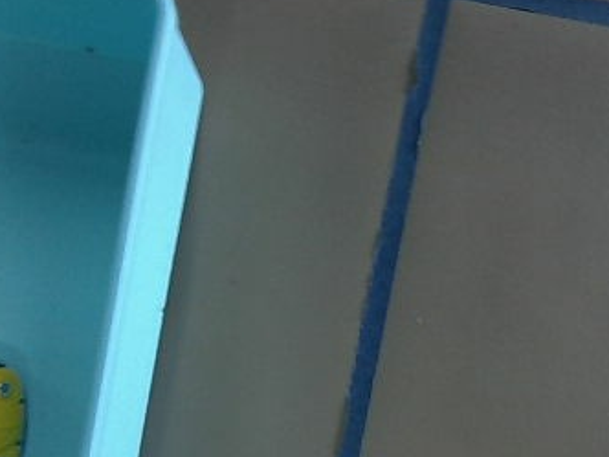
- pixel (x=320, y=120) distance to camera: 14.3 in
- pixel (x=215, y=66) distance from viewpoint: 14.5 in
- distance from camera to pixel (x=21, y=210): 14.6 in
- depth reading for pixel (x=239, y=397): 14.3 in
